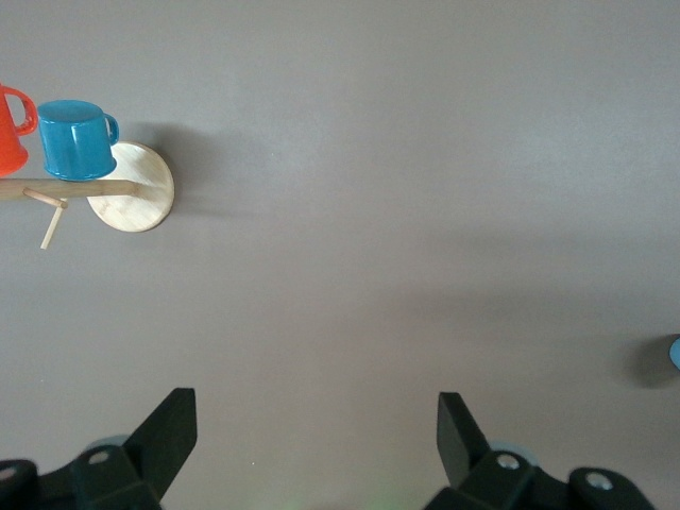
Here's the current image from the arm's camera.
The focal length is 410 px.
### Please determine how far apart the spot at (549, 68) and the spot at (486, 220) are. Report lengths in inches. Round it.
9in

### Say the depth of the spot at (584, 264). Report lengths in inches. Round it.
24in

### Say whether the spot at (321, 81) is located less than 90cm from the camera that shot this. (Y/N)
Y

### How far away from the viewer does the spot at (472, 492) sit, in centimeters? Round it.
10cm

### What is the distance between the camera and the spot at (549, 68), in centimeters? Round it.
55cm

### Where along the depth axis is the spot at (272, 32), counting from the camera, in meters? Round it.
0.56m

